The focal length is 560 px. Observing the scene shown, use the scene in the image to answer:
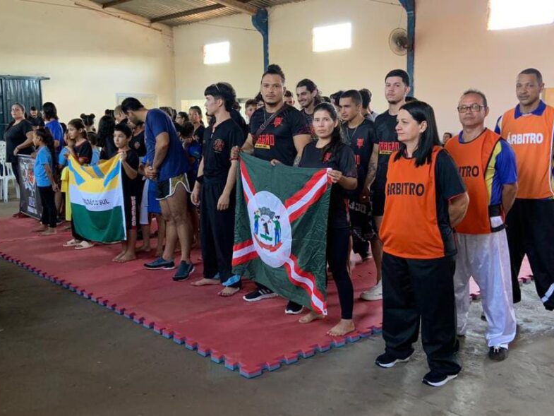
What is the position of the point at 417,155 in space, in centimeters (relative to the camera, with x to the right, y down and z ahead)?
(70, -26, 277)

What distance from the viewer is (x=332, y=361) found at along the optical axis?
3240mm

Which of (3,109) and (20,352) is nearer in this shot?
(20,352)

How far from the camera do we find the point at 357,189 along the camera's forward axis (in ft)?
13.8

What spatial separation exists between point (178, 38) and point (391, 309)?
1632 cm

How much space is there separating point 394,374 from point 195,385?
42.1 inches

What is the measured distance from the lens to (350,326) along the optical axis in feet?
11.8

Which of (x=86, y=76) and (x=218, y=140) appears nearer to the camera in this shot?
(x=218, y=140)

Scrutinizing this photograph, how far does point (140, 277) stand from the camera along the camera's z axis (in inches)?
202

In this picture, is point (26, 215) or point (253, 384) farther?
point (26, 215)

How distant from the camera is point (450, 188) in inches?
105

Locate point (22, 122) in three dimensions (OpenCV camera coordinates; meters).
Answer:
(-3.73, -1.25, 8.47)

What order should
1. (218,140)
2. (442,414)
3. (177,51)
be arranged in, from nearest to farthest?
(442,414)
(218,140)
(177,51)

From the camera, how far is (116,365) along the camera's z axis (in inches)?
130

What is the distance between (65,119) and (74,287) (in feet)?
39.6

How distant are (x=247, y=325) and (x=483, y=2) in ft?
28.7

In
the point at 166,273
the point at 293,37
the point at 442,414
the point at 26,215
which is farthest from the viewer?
the point at 293,37

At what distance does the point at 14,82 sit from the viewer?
14.7 meters

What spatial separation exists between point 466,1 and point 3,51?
11.3 meters

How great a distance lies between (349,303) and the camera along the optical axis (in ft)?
11.8

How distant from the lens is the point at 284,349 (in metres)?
3.37

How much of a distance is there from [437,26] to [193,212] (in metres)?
7.58

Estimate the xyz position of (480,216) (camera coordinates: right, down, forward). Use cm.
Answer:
(111, 5, 302)
